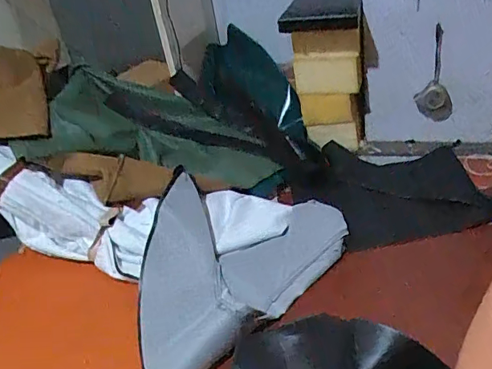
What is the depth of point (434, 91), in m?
1.07
